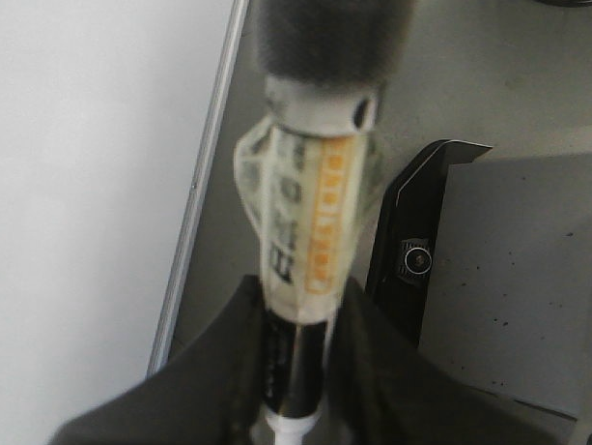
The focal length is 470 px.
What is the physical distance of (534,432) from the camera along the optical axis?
0.205 feet

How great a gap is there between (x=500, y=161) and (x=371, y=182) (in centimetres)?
70.0

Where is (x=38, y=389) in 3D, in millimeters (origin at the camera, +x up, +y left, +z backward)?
(-109, 168, -318)

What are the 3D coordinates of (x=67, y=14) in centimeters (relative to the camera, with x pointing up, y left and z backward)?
(13.1, 14.4, -29.6)

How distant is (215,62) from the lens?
412 mm

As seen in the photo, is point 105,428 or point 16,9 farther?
point 16,9

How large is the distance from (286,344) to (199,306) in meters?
1.007

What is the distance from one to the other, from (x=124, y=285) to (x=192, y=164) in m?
0.113

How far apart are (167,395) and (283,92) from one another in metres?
0.046

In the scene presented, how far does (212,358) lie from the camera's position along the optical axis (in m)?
0.081

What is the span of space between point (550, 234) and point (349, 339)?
57.3 centimetres

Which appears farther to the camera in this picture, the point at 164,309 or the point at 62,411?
the point at 164,309

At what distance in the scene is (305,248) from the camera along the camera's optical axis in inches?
3.35

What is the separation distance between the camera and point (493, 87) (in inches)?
42.76

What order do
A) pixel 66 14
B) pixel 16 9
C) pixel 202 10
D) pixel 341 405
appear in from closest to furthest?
pixel 341 405 → pixel 16 9 → pixel 66 14 → pixel 202 10

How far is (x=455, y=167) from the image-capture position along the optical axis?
2.786ft

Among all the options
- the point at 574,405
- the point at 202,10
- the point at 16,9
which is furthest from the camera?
the point at 574,405

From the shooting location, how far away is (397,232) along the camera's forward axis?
0.950m

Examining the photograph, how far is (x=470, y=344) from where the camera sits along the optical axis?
0.689 meters

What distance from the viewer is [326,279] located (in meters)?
0.090

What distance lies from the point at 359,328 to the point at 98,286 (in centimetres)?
29.8

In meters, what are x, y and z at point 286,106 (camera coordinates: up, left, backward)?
(0.017, 0.001, -0.068)

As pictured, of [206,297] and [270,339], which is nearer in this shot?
[270,339]
